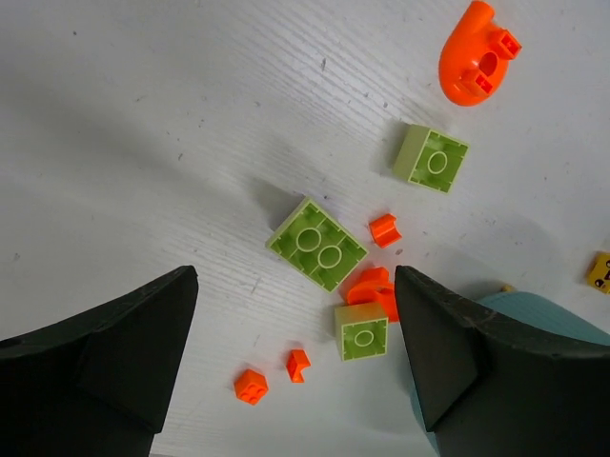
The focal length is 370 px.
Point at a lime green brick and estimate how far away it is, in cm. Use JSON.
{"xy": [431, 156], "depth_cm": 21.0}
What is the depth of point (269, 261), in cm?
22.8
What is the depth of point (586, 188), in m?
0.292
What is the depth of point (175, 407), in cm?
24.8
